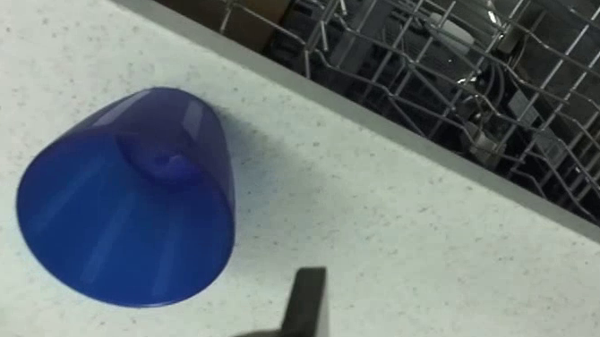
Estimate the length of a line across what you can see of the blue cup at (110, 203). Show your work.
Actual size ≈ 7.6 cm
Edges: (18, 219), (232, 184)
Size in pixels = √((232 - 18)² + (219 - 184)²) = 217 px
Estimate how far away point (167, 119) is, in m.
0.25
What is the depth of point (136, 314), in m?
0.36
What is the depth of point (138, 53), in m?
0.29
